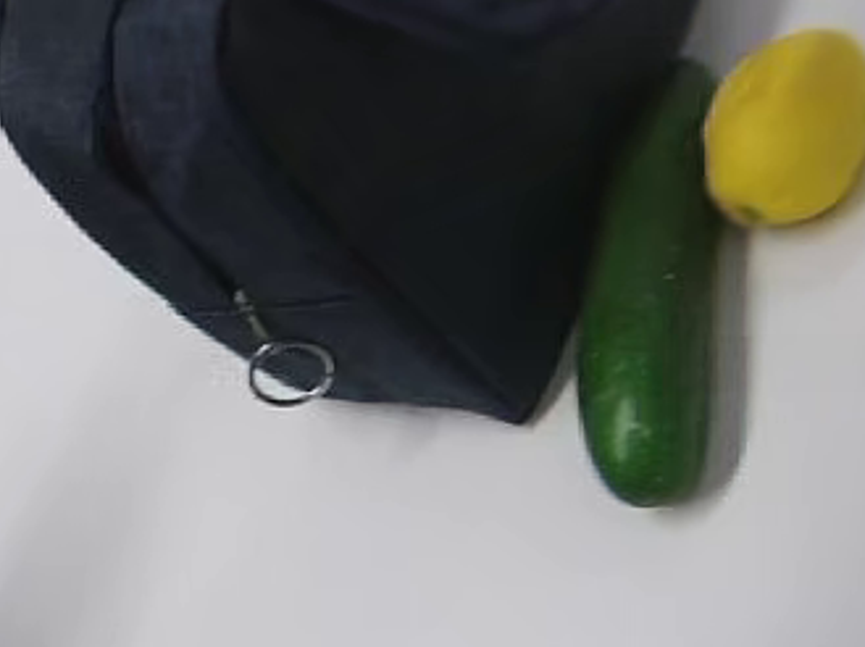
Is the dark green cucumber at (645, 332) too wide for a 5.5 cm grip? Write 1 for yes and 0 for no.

0

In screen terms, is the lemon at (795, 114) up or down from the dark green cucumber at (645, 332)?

up

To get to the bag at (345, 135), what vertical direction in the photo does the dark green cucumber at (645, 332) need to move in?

up

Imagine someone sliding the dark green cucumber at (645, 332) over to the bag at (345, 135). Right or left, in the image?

left

